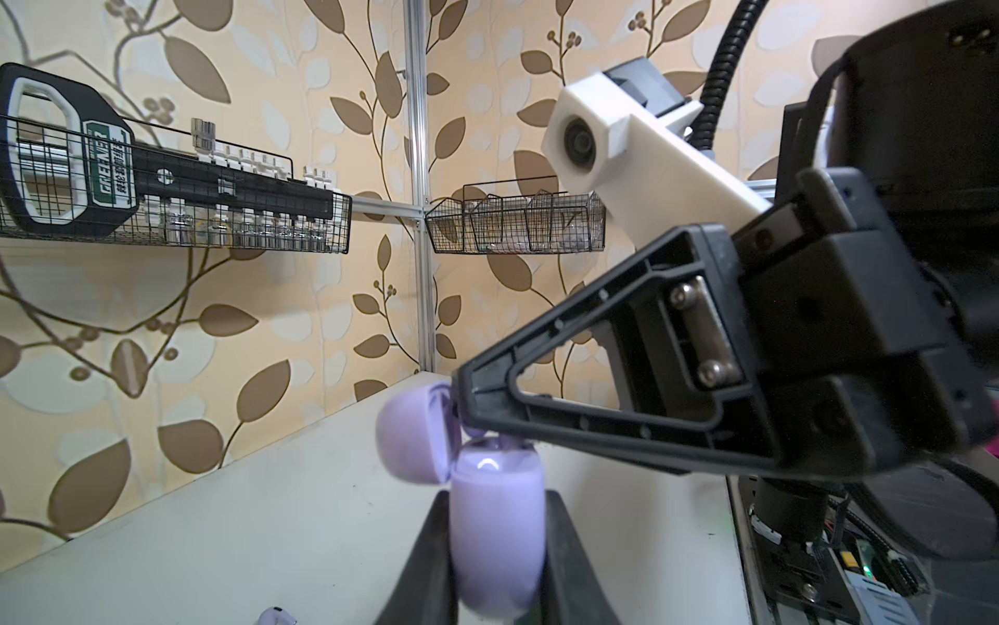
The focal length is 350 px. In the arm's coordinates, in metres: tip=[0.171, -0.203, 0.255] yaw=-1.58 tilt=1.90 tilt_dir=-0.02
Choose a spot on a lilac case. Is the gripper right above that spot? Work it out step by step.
Lilac case: at (495, 520)
Where the gripper would land: (495, 514)
Error right in the picture ≈ 0.000 m
Error up in the picture ≈ -0.027 m
Picture right, in the arm's axes = (cos(yaw), sin(yaw)) = (cos(-1.58), sin(-1.58)) = (-0.009, -1.000)
Picture up, in the arm's axes = (-sin(yaw), cos(yaw)) = (1.000, -0.009)
Move = error right × picture right + error up × picture up = 0.000 × (-0.009, -1.000) + (-0.027) × (1.000, -0.009) = (-0.027, 0.000) m
New position = tip + move = (0.171, -0.203) + (-0.027, 0.000) = (0.144, -0.203) m
Distance to move = √((-0.027)² + 0.000²) = 0.027 m
Lined up (within 0.02 m)? 0.027 ≥ 0.02, so no
